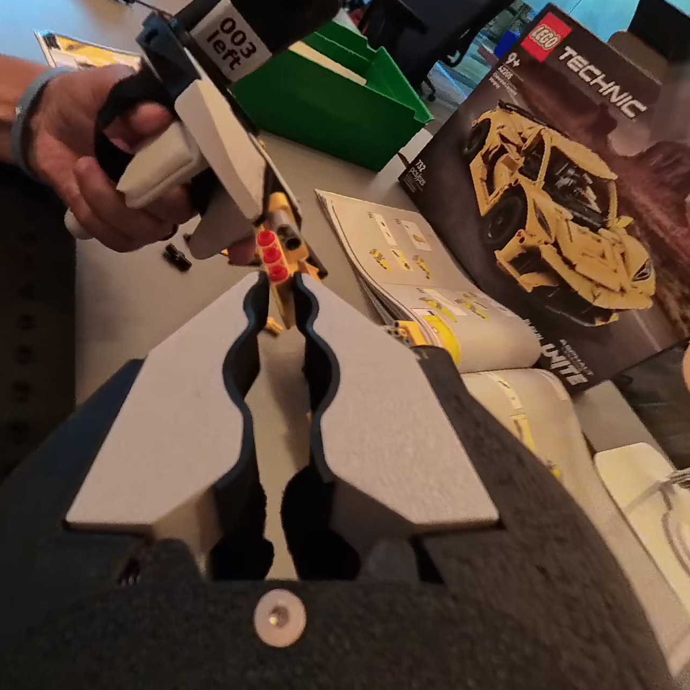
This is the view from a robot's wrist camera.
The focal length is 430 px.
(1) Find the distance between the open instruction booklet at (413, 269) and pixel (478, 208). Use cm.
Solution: 14.5 cm
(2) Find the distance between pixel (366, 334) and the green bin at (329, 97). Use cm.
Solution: 50.6 cm
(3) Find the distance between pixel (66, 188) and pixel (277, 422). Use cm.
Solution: 19.6 cm
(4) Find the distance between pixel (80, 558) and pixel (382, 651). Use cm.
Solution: 4.1 cm
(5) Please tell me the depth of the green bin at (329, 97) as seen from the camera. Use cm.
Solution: 51.0 cm
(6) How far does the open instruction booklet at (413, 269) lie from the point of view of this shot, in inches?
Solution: 20.7 in
